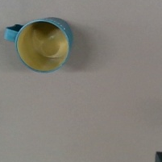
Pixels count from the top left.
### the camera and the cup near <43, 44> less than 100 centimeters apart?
Yes

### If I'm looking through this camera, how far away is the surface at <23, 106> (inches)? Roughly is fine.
23 inches

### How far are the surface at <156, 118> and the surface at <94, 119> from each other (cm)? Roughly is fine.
11 centimeters

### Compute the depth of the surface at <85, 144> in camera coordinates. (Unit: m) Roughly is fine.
0.61 meters

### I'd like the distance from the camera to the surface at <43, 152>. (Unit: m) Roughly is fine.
0.62 meters

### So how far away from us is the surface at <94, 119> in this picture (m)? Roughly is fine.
0.59 meters

